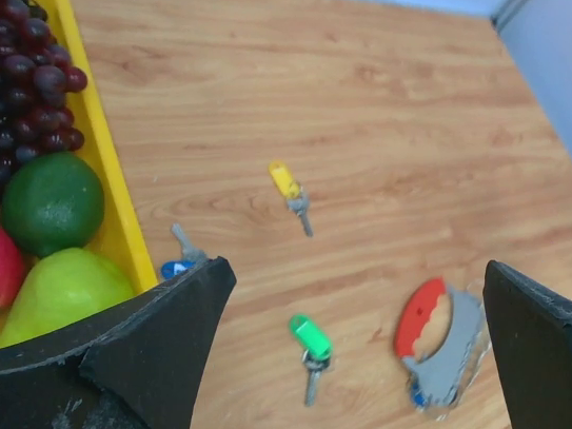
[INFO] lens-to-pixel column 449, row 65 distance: 72.7 cm
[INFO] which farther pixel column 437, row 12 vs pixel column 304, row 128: Pixel column 437, row 12
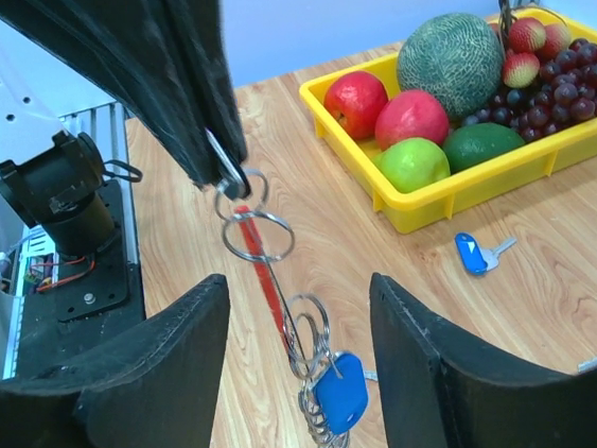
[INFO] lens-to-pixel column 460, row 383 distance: 6.5 cm
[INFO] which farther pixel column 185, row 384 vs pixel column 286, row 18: Pixel column 286, row 18
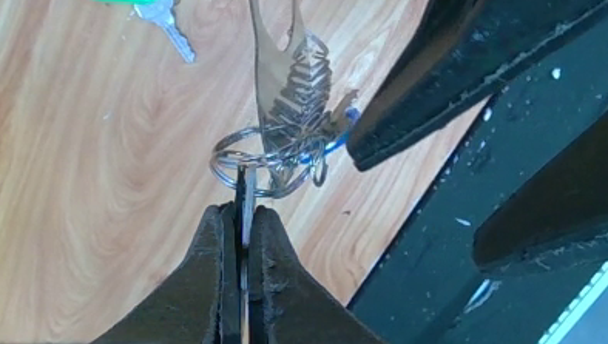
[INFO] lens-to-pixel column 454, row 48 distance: 10.8 cm
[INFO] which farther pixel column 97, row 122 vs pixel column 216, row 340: Pixel column 97, row 122
